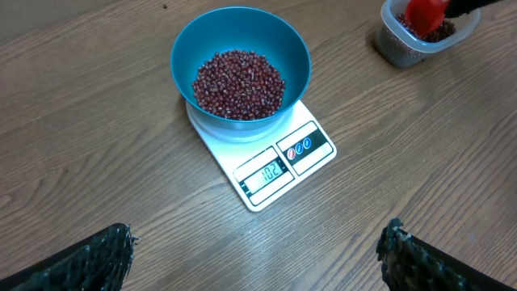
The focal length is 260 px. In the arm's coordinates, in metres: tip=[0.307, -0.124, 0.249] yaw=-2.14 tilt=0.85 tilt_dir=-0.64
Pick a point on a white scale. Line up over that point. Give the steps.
White scale: at (268, 157)
Where the gripper would land: (239, 251)
Offset right in the image ~ 0.034 m
Offset up in the image ~ 0.118 m
Image right, in the arm's axes = (cos(yaw), sin(yaw)) = (cos(-2.14), sin(-2.14)) = (-0.539, -0.842)
Image up, in the arm's axes = (-sin(yaw), cos(yaw)) = (0.842, -0.539)
Move = offset right * image right + offset up * image up = 0.034 * (-0.539, -0.842) + 0.118 * (0.842, -0.539) = (0.081, -0.092) m
Goal = tip + move = (0.307, -0.124) + (0.081, -0.092) = (0.388, -0.216) m
Length of the move = sqrt(0.081**2 + (-0.092)**2) = 0.123 m
Lined up to begin with (within 0.02 m)? 0.123 >= 0.02, so no
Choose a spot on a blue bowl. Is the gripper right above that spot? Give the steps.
Blue bowl: at (243, 28)
Where the gripper would land: (239, 251)
Offset right in the image ~ -0.008 m
Offset up in the image ~ 0.282 m
Image right, in the arm's axes = (cos(yaw), sin(yaw)) = (cos(-2.14), sin(-2.14)) = (-0.539, -0.842)
Image up, in the arm's axes = (-sin(yaw), cos(yaw)) = (0.842, -0.539)
Move = offset right * image right + offset up * image up = -0.008 * (-0.539, -0.842) + 0.282 * (0.842, -0.539) = (0.242, -0.145) m
Goal = tip + move = (0.307, -0.124) + (0.242, -0.145) = (0.549, -0.269) m
Length of the move = sqrt(0.242**2 + (-0.145)**2) = 0.282 m
Lined up (within 0.02 m)? 0.282 >= 0.02, so no
